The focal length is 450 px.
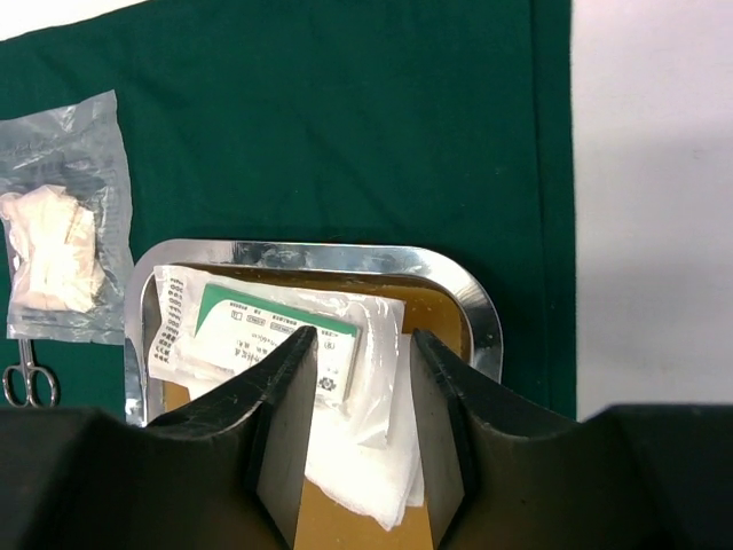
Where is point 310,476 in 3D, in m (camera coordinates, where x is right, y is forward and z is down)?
(-0.024, 0.200, 0.090)

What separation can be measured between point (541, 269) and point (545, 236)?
1.3cm

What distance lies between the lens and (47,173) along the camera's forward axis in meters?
0.255

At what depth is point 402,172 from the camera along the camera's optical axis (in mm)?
189

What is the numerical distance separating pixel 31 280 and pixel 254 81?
18.0 cm

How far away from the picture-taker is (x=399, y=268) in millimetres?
180

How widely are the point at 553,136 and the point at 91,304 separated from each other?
25.1cm

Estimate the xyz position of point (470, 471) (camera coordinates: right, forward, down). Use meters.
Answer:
(0.017, 0.070, 0.031)

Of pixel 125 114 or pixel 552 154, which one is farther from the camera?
pixel 125 114

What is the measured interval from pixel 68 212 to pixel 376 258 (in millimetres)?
185

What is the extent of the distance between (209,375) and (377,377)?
8.5 cm

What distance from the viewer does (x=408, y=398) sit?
17.6 cm

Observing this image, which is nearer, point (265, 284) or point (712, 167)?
point (712, 167)

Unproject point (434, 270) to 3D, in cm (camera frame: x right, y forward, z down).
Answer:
(2.7, 17.5, -0.1)

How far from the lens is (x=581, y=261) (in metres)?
0.170

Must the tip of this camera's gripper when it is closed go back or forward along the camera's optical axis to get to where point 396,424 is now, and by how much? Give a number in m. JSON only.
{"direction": "forward", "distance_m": 0.028}

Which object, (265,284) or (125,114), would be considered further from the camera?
(125,114)

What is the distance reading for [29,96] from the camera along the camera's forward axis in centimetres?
25.8

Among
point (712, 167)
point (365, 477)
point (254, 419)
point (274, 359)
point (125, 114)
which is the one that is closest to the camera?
point (254, 419)

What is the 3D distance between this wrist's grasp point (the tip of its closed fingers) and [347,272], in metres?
0.043

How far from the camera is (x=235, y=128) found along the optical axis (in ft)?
0.702

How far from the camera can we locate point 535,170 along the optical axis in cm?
17.2

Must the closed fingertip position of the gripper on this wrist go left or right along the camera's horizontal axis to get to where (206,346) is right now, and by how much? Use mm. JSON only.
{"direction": "left", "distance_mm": 71}

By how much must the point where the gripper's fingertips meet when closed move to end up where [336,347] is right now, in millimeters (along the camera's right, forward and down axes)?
(-9, 35, 12)

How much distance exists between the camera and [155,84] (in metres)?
0.226

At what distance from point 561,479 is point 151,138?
0.795 ft

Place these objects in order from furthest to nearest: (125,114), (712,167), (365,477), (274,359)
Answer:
1. (125,114)
2. (365,477)
3. (712,167)
4. (274,359)
